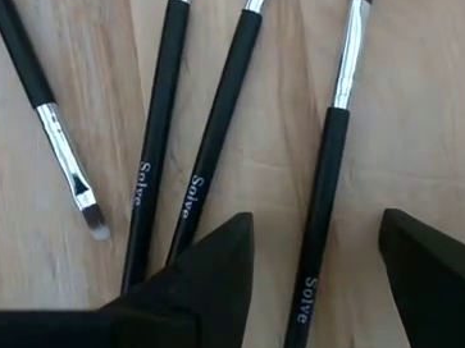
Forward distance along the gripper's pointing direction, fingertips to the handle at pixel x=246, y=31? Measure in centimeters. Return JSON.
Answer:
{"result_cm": 1.5}
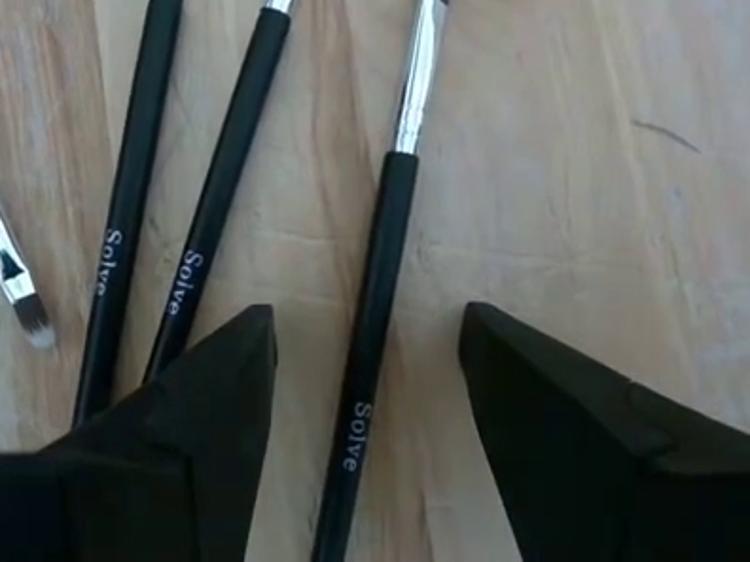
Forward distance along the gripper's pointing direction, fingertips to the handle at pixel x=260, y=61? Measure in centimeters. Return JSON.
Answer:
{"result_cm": 1.9}
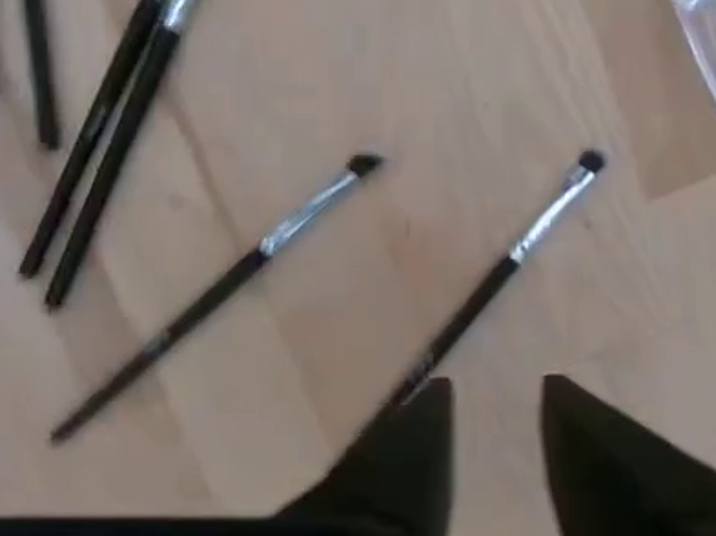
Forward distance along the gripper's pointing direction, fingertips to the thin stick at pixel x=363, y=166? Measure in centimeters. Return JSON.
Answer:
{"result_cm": 10.6}
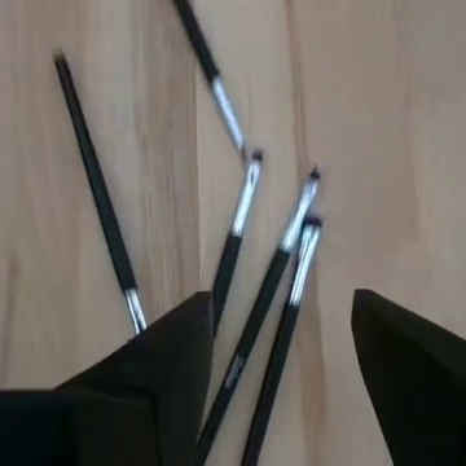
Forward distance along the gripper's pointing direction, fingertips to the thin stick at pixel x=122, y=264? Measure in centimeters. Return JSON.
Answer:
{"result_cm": 4.8}
